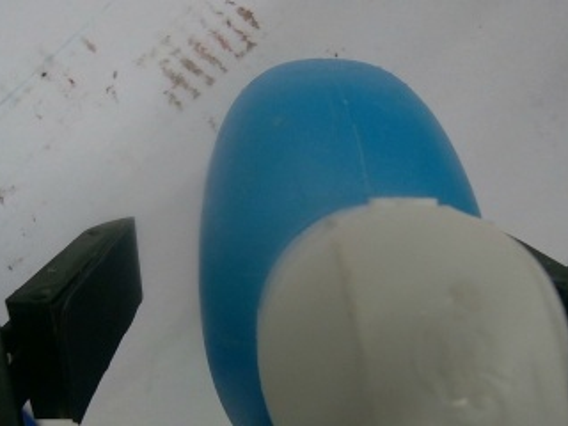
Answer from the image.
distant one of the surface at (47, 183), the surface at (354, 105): the surface at (47, 183)
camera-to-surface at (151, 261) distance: 8.6 in
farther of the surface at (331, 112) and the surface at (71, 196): the surface at (71, 196)
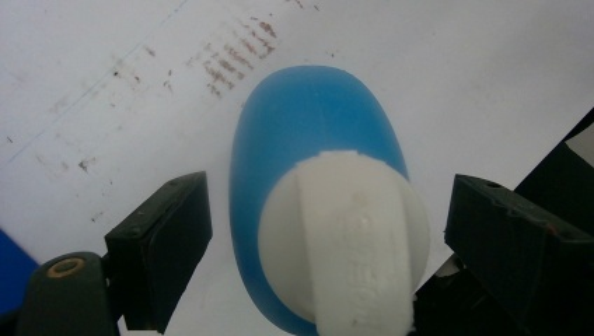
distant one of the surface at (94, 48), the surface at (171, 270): the surface at (94, 48)
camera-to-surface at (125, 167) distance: 9.2 in
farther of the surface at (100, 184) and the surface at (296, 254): the surface at (100, 184)
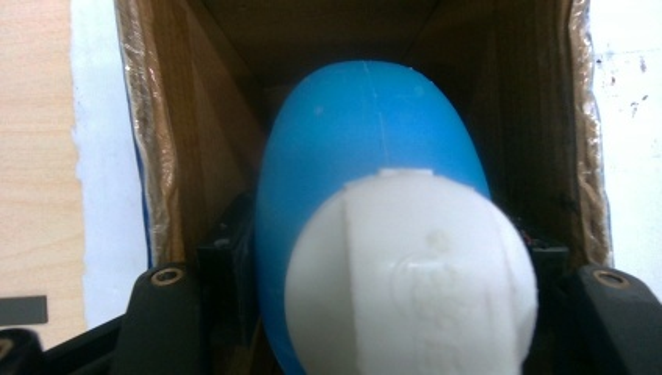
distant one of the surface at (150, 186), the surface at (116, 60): the surface at (116, 60)
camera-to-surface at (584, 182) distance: 2.9 in
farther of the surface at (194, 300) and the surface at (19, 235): the surface at (19, 235)
